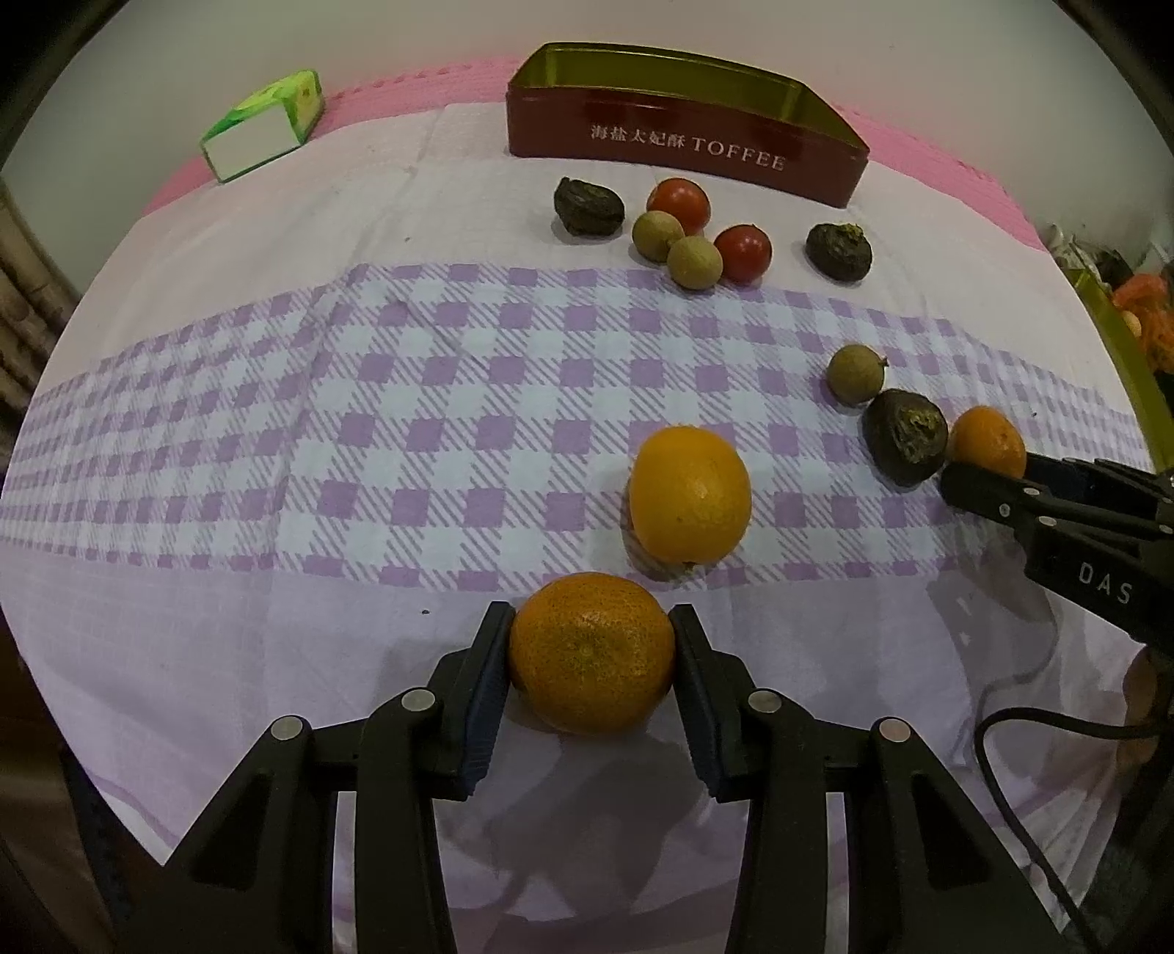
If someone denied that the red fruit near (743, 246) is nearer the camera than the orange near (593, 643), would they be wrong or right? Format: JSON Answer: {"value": "right"}
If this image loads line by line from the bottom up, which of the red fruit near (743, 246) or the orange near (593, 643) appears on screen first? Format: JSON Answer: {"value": "the orange"}
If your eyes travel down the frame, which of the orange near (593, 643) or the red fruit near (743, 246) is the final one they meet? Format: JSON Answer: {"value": "the orange"}
